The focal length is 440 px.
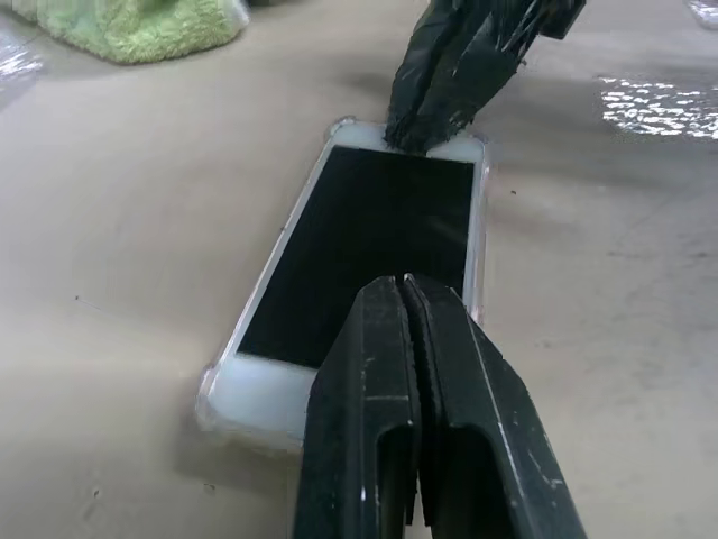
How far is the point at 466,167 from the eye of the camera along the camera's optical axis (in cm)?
14.9

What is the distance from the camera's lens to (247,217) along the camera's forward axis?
0.136m

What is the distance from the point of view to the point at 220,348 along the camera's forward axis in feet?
0.348

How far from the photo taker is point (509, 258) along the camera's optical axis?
0.127 m

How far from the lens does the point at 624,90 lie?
0.620 ft

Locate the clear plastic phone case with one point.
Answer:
[221,407]

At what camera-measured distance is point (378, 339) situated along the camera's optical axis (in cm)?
7.0

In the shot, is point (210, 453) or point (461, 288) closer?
point (210, 453)

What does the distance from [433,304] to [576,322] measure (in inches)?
2.10

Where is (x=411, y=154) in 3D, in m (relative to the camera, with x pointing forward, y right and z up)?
(0.153, 0.018, 0.040)

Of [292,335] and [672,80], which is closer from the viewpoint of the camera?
[292,335]

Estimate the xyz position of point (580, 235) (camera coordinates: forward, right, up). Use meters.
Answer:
(0.132, 0.066, 0.010)

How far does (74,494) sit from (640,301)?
138 millimetres

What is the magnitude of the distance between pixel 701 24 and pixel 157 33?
27.9 cm

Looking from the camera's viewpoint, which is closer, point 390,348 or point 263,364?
point 390,348

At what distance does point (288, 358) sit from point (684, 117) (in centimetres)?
18.2

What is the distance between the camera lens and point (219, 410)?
0.096 meters

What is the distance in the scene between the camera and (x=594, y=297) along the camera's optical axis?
117 millimetres
